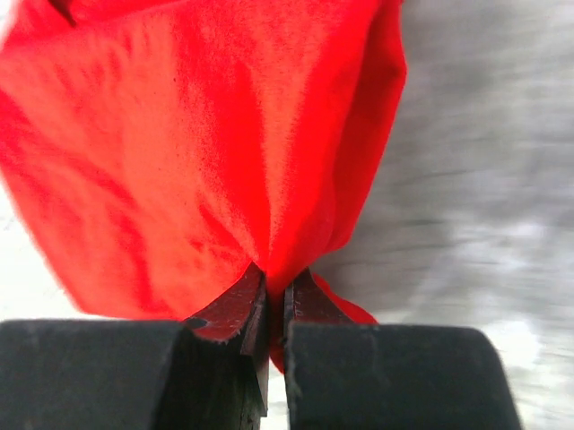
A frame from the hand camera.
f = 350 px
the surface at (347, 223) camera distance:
157 millimeters
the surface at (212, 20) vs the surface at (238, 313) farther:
the surface at (212, 20)
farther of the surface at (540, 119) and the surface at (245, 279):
the surface at (540, 119)
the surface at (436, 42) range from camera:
144 millimeters
